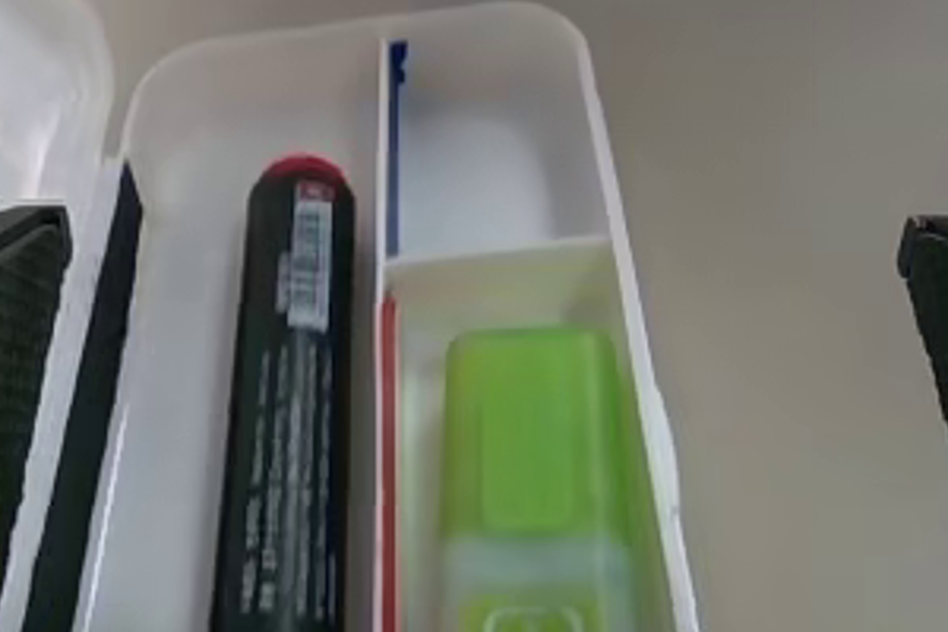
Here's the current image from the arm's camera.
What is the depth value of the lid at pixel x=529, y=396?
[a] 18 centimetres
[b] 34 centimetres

a

